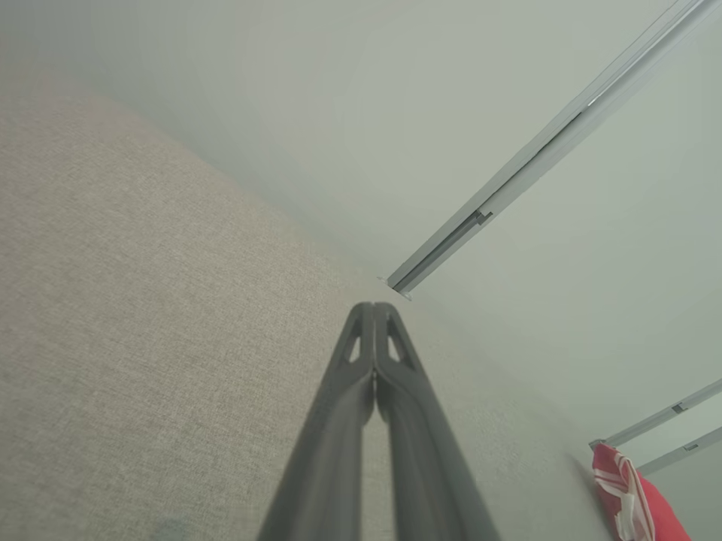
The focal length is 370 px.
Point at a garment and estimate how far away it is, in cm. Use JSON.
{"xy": [632, 496], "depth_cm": 46.0}
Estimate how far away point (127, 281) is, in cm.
22.4
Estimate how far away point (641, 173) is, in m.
0.754
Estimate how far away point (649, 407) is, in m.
1.218
